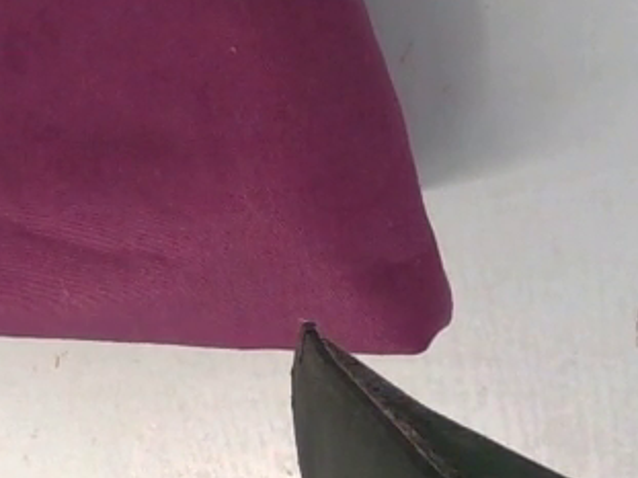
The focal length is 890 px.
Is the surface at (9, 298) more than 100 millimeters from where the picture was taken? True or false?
True.
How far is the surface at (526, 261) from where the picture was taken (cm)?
24.3 centimeters or so.
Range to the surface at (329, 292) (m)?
Maybe 0.186 meters.
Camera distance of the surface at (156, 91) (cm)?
Estimated at 18.5 centimeters.
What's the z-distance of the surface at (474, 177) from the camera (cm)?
24.1 centimeters from the camera.
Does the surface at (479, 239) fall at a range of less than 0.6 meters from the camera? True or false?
True.
